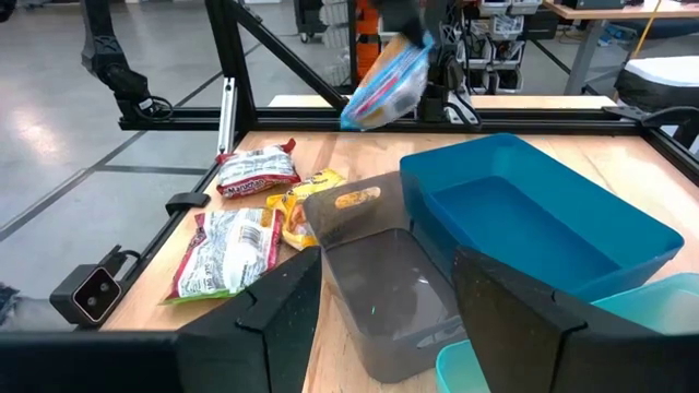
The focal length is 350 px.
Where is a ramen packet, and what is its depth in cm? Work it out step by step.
Location: (256, 169)
Opposite edges: (219, 178), (292, 162)
Size in the image = √((292 − 219)² + (178 − 162)²) = 75 px
True size ≈ 10.9 cm
Depth = focal length × true size / size in the image = 350 × 10.9 / 75 = 50.9 cm
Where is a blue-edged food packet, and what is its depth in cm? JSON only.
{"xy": [406, 69], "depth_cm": 38.6}
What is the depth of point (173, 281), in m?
0.369
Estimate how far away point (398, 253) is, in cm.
41.8
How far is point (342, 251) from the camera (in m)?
0.425
